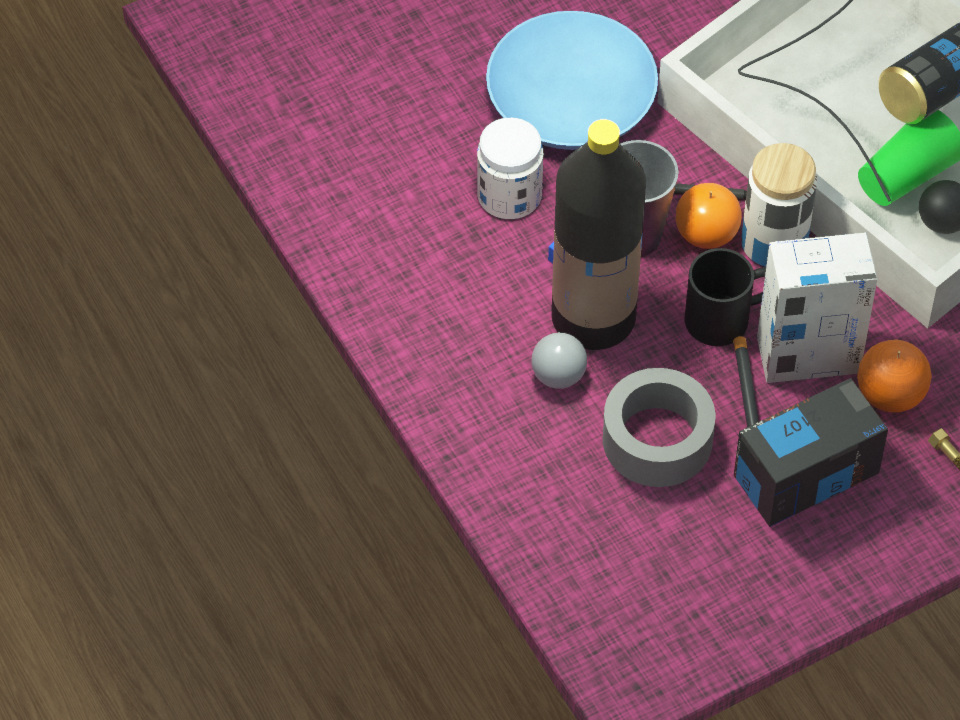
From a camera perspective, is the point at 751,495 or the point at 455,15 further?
the point at 455,15

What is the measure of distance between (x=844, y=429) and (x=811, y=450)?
0.136ft

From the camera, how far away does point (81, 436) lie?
13.950ft

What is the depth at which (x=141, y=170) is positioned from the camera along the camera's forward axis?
14.752 ft

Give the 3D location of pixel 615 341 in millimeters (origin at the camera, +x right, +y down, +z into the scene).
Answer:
(139, -19, 3261)

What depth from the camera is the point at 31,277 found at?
14.418 feet

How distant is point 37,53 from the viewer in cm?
461.3

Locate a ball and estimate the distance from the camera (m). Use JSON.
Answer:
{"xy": [941, 207], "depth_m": 3.300}

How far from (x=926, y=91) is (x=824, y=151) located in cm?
15.4

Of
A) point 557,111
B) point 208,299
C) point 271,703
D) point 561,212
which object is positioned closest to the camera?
point 561,212

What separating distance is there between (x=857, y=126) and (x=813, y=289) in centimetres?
37.1

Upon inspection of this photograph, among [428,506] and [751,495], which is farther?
[428,506]

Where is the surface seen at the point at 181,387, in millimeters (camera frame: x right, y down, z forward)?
(-404, 37, 4295)

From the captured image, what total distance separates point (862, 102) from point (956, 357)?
338 mm

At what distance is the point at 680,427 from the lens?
10.541 ft

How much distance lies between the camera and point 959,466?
10.415 ft

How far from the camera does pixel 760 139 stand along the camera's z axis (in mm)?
3320

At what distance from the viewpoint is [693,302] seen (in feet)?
10.59
